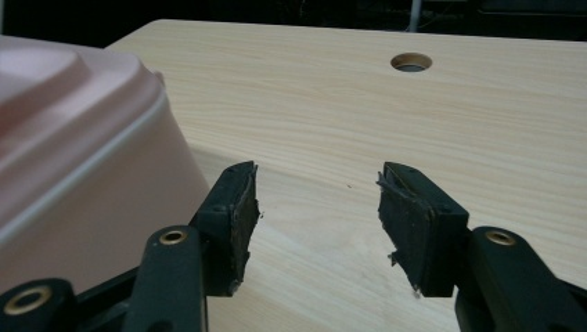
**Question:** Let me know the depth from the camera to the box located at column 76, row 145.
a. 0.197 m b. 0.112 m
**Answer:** b

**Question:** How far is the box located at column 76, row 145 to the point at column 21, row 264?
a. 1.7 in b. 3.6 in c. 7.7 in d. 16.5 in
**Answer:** a

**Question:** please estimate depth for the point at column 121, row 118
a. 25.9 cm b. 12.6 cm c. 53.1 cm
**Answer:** b

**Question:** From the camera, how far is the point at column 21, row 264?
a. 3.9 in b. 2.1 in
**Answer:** a

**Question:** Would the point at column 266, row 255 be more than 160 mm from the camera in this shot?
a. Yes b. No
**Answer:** a

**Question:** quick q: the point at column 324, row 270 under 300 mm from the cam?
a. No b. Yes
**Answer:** b

